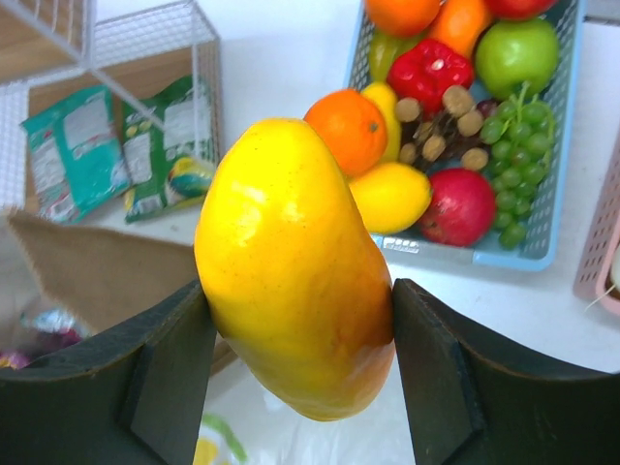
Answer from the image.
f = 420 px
Q1. distance camera the point at (x=476, y=46)
(in metres)
A1. 0.426 m

Q2. what is distance of the point at (x=287, y=132) to the camera
(in metres)
A2. 0.117 m

Q3. Does the gap between the lens and the point at (x=556, y=74) exceed 0.2 m?
A3. yes

Q4. So how far away from us is the point at (x=11, y=403) in this picture, in metres?
A4. 0.046 m

Q5. I'd like to know the distance between the point at (x=556, y=74) and the point at (x=11, y=403). (in metres)
A5. 0.487 m

